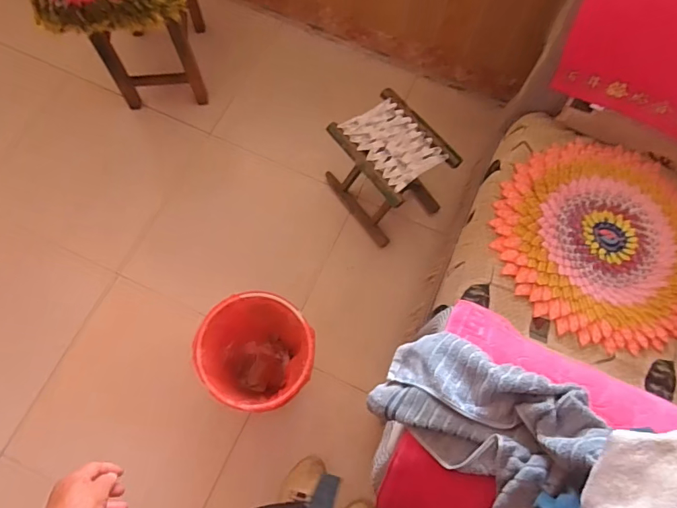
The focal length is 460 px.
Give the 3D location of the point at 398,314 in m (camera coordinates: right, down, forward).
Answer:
(0.158, 0.162, 1.220)

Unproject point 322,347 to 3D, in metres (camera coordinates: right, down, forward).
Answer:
(-0.038, 0.224, 1.104)

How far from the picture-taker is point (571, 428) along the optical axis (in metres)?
0.538

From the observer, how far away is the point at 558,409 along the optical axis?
541 mm

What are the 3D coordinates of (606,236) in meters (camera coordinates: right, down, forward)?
(0.517, -0.033, 0.887)

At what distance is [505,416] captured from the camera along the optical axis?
1.888 feet

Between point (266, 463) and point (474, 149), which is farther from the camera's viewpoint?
point (474, 149)

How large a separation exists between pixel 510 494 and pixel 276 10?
1.416 meters

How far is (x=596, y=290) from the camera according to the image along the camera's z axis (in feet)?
2.800

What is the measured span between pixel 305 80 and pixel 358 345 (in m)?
0.820

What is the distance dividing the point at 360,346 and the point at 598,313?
0.532 m

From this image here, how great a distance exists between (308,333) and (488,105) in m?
0.857

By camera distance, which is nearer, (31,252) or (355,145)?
(355,145)

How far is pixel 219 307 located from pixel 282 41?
90.5cm

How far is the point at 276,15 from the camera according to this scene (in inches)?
56.30

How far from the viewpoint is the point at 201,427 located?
1.097 m

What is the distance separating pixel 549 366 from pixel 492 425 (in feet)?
0.439

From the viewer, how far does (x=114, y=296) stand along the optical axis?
1170mm

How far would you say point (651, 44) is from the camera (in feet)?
2.688

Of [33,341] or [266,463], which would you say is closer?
[266,463]

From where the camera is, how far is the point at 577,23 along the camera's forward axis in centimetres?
84.8
